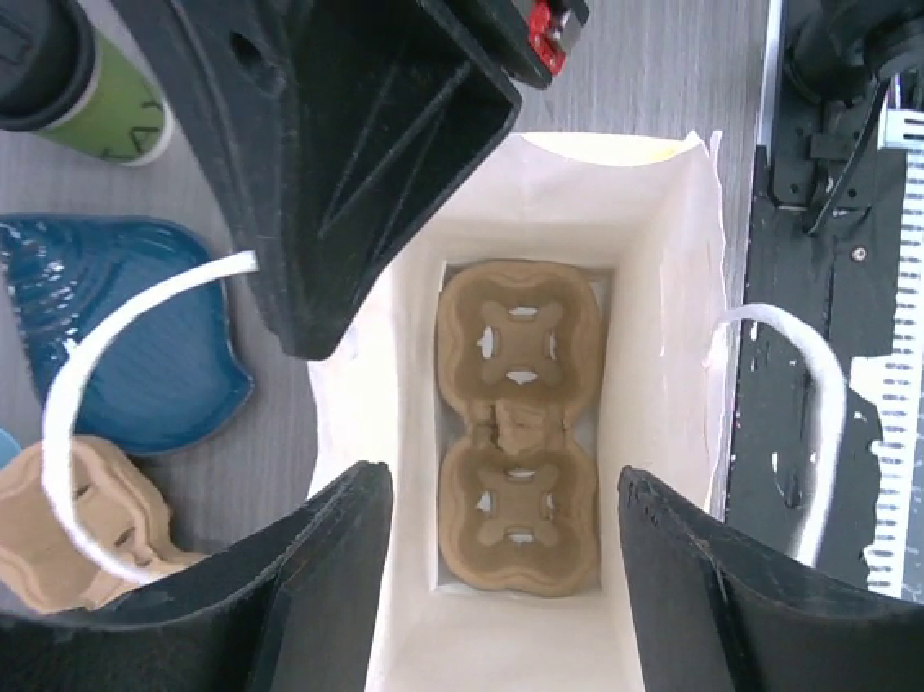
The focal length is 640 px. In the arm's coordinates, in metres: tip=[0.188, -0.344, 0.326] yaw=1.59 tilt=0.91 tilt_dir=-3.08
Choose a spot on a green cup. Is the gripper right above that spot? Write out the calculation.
Green cup: at (67, 88)
Spot straight below the gripper: (531, 434)
Offset right in the picture ≈ -0.259 m
Offset up in the picture ≈ 0.197 m
Picture right, in the arm's axes = (cos(yaw), sin(yaw)) = (cos(1.59), sin(1.59)) = (-0.019, 1.000)
Picture up, in the arm's axes = (-sin(yaw), cos(yaw)) = (-1.000, -0.019)
Move = offset right · picture right + offset up · picture up = -0.259 · (-0.019, 1.000) + 0.197 · (-1.000, -0.019) = (-0.192, -0.263) m
Target = tip + move = (0.188, -0.344) + (-0.192, -0.263) = (-0.004, -0.607) m
Length of the move = √((-0.192)² + (-0.263)²) = 0.326 m
Lined up (within 0.02 m)? 0.326 ≥ 0.02, so no
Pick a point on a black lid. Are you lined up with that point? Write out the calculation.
Black lid: at (43, 36)
Spot straight below the gripper: (531, 434)
Offset right in the picture ≈ -0.261 m
Offset up in the picture ≈ 0.217 m
Picture right, in the arm's axes = (cos(yaw), sin(yaw)) = (cos(1.59), sin(1.59)) = (-0.019, 1.000)
Picture up, in the arm's axes = (-sin(yaw), cos(yaw)) = (-1.000, -0.019)
Move = offset right · picture right + offset up · picture up = -0.261 · (-0.019, 1.000) + 0.217 · (-1.000, -0.019) = (-0.212, -0.265) m
Target = tip + move = (0.188, -0.344) + (-0.212, -0.265) = (-0.024, -0.609) m
Length of the move = √((-0.212)² + (-0.265)²) = 0.339 m
Lined up (within 0.02 m)? 0.339 ≥ 0.02, so no
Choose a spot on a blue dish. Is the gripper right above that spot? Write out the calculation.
Blue dish: at (168, 382)
Spot straight below the gripper: (531, 434)
Offset right in the picture ≈ -0.255 m
Offset up in the picture ≈ 0.035 m
Picture right, in the arm's axes = (cos(yaw), sin(yaw)) = (cos(1.59), sin(1.59)) = (-0.019, 1.000)
Picture up, in the arm's axes = (-sin(yaw), cos(yaw)) = (-1.000, -0.019)
Move = offset right · picture right + offset up · picture up = -0.255 · (-0.019, 1.000) + 0.035 · (-1.000, -0.019) = (-0.030, -0.256) m
Target = tip + move = (0.188, -0.344) + (-0.030, -0.256) = (0.158, -0.600) m
Length of the move = √((-0.030)² + (-0.256)²) = 0.258 m
Lined up (within 0.02 m)? 0.258 ≥ 0.02, so no
